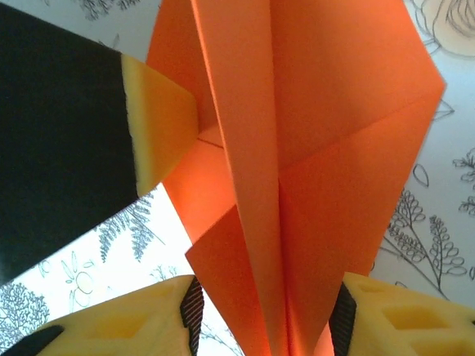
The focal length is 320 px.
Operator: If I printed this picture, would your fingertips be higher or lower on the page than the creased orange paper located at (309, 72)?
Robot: lower
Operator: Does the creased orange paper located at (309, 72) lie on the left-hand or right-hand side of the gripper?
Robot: right
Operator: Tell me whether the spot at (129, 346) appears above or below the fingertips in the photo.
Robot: below
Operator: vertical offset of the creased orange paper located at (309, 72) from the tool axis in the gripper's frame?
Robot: up: 0.056 m
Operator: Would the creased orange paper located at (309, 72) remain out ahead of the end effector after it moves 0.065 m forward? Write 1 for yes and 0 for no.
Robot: 0
